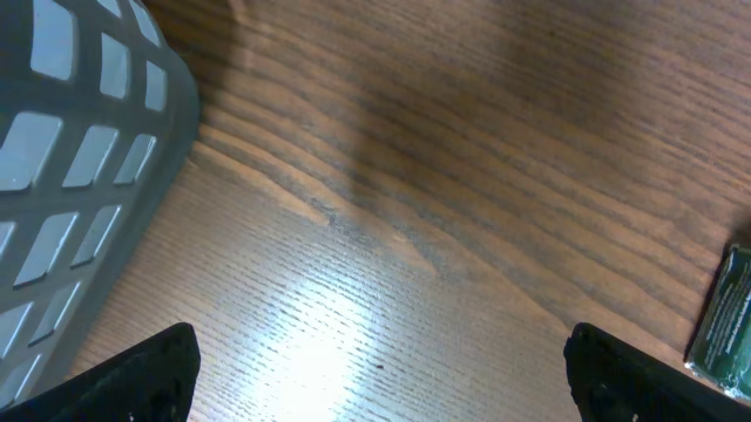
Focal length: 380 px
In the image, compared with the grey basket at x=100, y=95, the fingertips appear lower.
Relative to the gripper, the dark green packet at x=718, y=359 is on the right.
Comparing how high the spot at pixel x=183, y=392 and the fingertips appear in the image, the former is lower.
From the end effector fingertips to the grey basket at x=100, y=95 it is 11.5cm.
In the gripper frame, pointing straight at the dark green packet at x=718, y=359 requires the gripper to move down.
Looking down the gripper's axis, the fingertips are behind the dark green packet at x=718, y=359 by 5.5cm.
